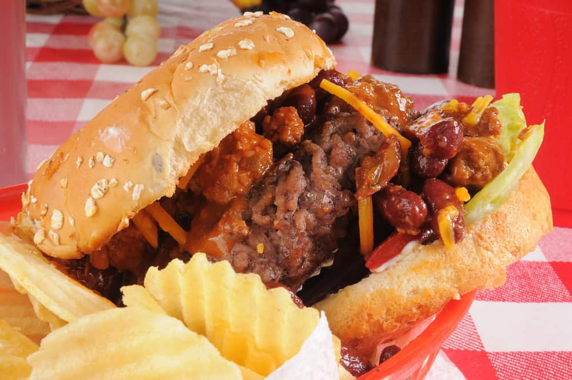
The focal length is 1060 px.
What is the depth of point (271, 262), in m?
0.31
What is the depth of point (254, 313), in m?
0.27
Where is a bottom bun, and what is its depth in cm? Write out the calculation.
Location: (442, 270)
Opposite edges: (334, 332), (548, 206)
Size in pixels = √((548 - 334)² + (332 - 206)²) = 248 px
Physical size ≈ 7.1 cm
Depth = focal length × physical size / size in pixels = 1060 × 7.1 / 248 = 30.3 cm
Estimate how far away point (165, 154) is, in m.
0.28
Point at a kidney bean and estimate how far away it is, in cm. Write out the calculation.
Location: (441, 201)
Opposite edges: (428, 179), (463, 237)
Size in pixels = √((463 - 428)² + (237 - 179)²) = 68 px
Physical size ≈ 1.9 cm
Depth = focal length × physical size / size in pixels = 1060 × 1.9 / 68 = 29.6 cm
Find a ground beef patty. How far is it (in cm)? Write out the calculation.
Location: (305, 201)
Opposite edges: (260, 275), (360, 115)
Size in pixels = √((360 - 260)² + (275 - 115)²) = 189 px
Physical size ≈ 5.5 cm
Depth = focal length × physical size / size in pixels = 1060 × 5.5 / 189 = 30.8 cm
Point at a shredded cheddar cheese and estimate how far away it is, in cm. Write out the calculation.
Location: (365, 112)
Opposite edges: (322, 80), (409, 146)
Size in pixels = √((409 - 322)² + (146 - 80)²) = 109 px
Physical size ≈ 3.2 cm
Depth = focal length × physical size / size in pixels = 1060 × 3.2 / 109 = 31.1 cm
